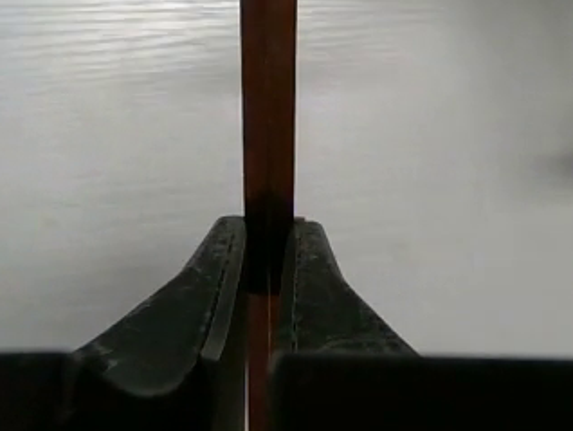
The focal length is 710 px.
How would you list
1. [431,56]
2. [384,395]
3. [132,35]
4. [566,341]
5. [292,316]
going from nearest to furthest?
[384,395] → [292,316] → [132,35] → [431,56] → [566,341]

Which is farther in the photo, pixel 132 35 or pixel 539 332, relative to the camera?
pixel 539 332

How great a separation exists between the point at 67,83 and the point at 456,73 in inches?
6.10

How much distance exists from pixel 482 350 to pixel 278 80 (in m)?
0.210

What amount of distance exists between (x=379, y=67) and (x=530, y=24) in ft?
0.228

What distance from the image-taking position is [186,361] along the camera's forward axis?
0.253ft

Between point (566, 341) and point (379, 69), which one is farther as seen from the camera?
point (566, 341)

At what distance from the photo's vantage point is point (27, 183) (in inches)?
10.42

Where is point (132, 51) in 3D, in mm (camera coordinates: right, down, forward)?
(-59, -62, 266)

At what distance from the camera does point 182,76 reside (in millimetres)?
270

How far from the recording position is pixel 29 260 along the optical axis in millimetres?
268

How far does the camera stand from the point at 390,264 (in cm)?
29.2

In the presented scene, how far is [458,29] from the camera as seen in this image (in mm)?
287

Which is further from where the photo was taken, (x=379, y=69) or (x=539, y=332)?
(x=539, y=332)

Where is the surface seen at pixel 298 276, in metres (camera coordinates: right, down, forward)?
(0.002, 0.009, 0.108)

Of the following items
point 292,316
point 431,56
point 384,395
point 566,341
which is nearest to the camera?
point 384,395

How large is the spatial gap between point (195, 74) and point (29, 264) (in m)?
0.095

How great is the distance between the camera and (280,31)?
0.409 ft

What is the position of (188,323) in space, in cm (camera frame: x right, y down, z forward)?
(-1.2, 1.3, 9.1)

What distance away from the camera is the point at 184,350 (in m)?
0.081

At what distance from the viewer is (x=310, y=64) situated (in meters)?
0.278

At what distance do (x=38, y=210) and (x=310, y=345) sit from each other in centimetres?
20.7

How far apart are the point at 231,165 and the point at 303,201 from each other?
0.106 feet
